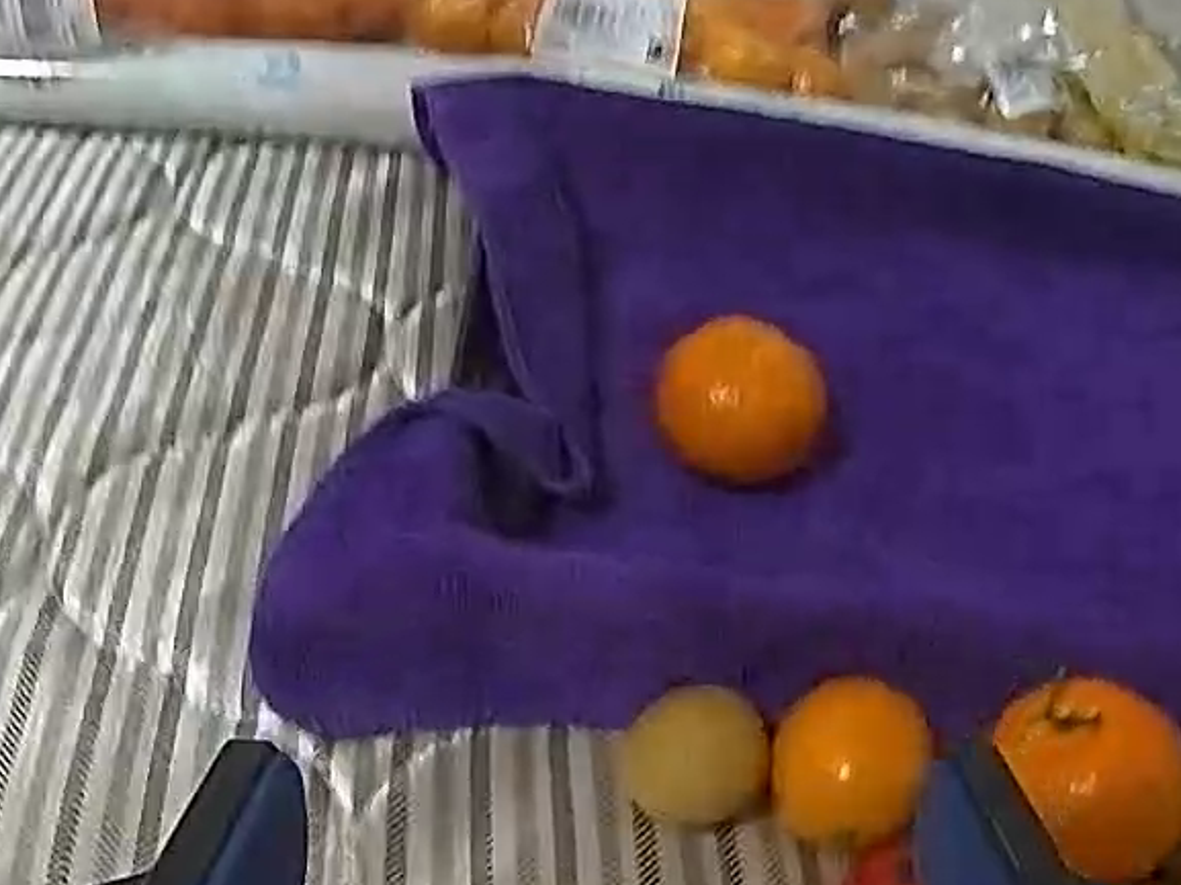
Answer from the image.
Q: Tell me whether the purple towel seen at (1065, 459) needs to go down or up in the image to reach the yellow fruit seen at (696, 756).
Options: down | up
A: down
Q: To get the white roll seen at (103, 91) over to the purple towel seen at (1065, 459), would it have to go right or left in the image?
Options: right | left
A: right
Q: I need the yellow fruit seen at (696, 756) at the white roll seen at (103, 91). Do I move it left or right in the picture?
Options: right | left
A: left
